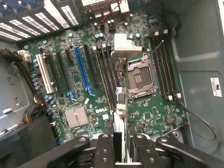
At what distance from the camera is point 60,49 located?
303mm

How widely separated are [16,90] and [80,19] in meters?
0.185

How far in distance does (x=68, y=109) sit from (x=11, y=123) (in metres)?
0.113

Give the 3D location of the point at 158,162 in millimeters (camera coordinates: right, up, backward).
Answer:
(25, -42, -74)

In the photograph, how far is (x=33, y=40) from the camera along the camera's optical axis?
0.978 feet

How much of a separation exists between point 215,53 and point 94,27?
0.757 feet

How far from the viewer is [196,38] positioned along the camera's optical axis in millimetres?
236

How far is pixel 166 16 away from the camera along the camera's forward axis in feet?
0.984

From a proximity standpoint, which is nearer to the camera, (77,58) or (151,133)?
(77,58)

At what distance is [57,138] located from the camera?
319 millimetres

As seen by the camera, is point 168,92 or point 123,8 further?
point 168,92

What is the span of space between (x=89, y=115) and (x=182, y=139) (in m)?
0.248

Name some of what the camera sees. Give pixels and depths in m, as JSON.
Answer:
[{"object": "motherboard", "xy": [87, 87], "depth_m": 0.303}]

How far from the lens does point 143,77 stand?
0.314 m

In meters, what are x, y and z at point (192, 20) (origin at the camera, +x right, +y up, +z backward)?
(0.138, 0.113, -0.234)

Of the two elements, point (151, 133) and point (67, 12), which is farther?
point (151, 133)

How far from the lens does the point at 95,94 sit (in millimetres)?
315

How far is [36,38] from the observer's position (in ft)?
0.976
